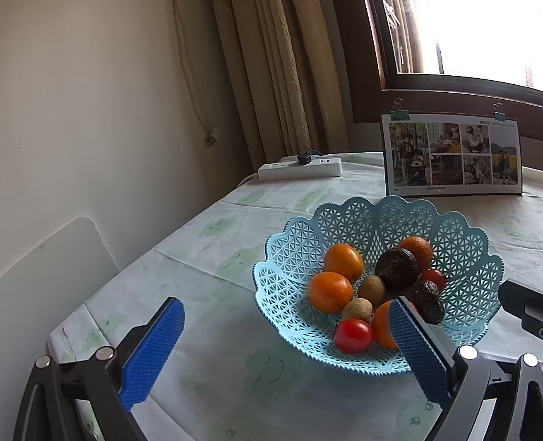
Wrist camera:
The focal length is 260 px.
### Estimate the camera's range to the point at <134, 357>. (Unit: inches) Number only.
2.6

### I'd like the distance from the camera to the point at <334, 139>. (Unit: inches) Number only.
32.0

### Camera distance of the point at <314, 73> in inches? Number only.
27.9

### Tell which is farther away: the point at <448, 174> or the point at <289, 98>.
point at <289, 98>

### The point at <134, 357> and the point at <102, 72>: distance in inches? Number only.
29.1

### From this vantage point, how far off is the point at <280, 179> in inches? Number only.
22.1

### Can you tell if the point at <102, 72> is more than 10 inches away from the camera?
yes

